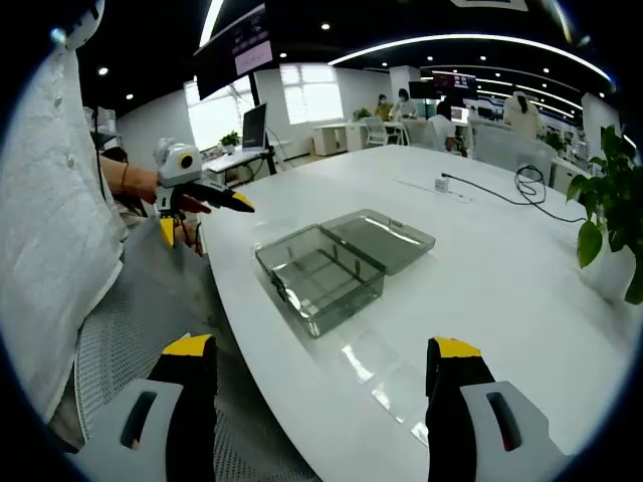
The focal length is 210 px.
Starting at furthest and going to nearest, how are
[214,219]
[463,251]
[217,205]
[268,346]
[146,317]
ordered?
1. [214,219]
2. [217,205]
3. [463,251]
4. [268,346]
5. [146,317]

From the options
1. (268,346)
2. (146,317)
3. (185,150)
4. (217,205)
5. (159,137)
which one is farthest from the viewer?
(159,137)

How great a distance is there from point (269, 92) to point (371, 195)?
17.081ft

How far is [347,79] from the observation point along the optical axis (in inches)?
185.16

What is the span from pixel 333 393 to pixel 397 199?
46.9cm

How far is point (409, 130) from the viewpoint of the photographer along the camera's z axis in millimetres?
1875

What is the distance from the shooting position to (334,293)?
285mm

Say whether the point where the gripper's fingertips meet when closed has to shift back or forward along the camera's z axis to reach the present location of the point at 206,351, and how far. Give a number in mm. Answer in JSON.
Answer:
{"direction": "back", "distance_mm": 41}

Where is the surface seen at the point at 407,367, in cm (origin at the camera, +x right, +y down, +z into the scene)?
(8.8, 12.6, 18.2)

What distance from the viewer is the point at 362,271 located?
0.292m

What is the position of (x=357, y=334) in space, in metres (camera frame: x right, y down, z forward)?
(0.040, 0.103, 0.228)

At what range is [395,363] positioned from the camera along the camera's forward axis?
189mm

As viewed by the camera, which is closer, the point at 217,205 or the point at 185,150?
the point at 185,150

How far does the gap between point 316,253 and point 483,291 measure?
0.280 meters

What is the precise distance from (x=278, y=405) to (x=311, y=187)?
625 mm

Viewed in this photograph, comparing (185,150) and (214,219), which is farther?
(214,219)

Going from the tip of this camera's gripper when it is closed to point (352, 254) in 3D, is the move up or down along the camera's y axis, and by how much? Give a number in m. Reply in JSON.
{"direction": "up", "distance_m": 0.049}

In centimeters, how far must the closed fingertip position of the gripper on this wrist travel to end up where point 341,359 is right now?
10.1

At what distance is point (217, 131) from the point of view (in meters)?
3.940

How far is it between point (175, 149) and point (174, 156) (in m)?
0.013

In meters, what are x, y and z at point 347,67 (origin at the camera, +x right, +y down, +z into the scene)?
(0.712, -5.129, 4.512)

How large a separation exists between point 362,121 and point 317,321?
421.6cm

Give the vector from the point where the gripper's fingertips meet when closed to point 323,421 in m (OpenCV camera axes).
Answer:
(-0.003, 0.103, 0.023)

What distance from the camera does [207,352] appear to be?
8.4cm

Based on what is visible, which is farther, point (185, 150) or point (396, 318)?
point (185, 150)

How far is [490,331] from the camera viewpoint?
0.182 m

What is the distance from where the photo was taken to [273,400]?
17.1cm
